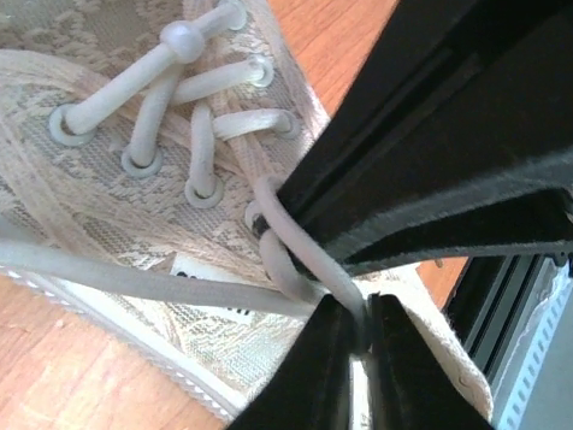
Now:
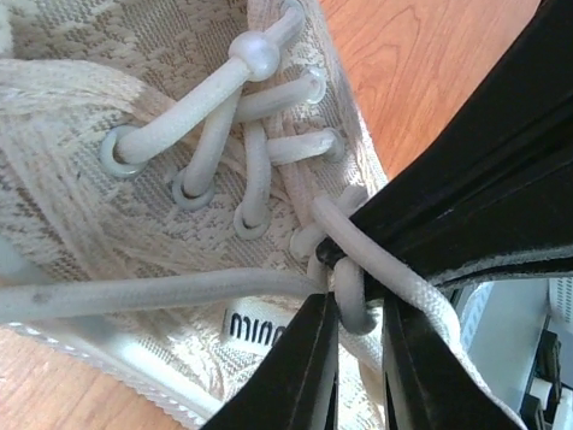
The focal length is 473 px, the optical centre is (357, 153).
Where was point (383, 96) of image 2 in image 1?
hidden
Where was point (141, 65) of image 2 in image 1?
[102, 61]
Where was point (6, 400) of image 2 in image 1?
[30, 353]
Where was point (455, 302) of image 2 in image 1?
[517, 315]
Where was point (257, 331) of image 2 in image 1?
[205, 291]
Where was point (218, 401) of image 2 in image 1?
[182, 356]
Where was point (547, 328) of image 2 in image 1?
out of view
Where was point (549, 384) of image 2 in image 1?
out of view
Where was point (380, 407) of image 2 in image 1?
hidden
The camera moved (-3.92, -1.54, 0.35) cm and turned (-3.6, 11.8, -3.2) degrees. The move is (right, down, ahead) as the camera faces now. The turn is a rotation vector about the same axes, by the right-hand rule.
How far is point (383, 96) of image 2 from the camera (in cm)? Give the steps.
Same point in image 1: hidden, so can't triangulate
Estimated depth ≈ 24.3 cm
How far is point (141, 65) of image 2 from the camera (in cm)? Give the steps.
Same point in image 1: (102, 61)
Lens distortion: small
With the camera's turn undone = (102, 61) rotated by (3.6, -11.8, 3.2) degrees = (-40, -6)
Disparity in x = -40 - 141 = -181 px
Pixels from centre = -40 - 357 = -397 px
Depth = (focal length × move right - pixels from centre × move ahead) / disparity = (473 × (-3.92) - (-397) × 0.35) / (-181) = (-1854.16 - (-138.95)) / (-181) = -1715.21 / (-181) = 9.5 cm
